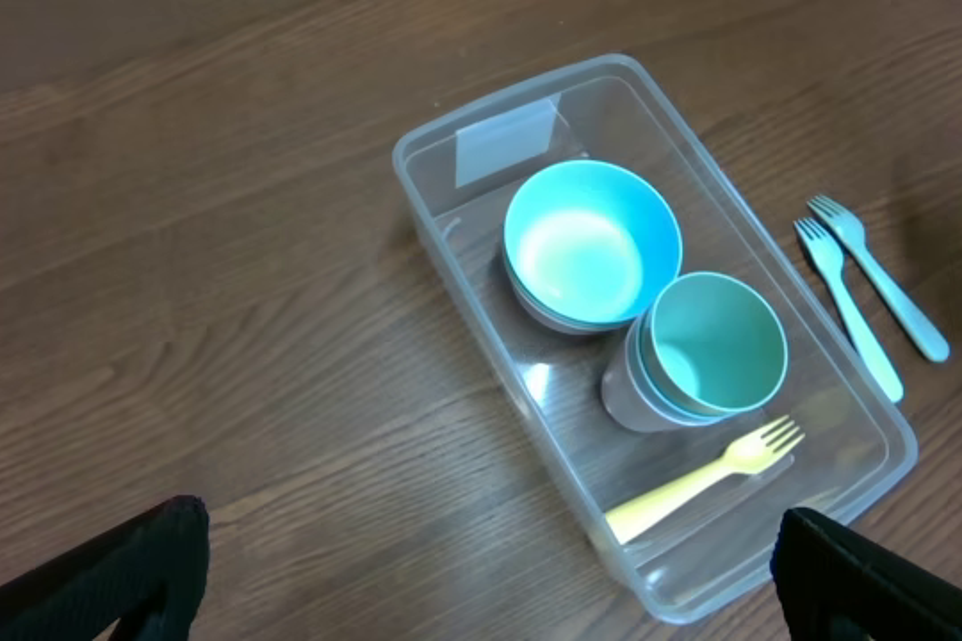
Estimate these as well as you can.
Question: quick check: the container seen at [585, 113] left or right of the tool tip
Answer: Right.

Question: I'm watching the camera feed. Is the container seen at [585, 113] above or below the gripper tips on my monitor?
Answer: Above.

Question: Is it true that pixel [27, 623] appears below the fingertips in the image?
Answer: Yes.

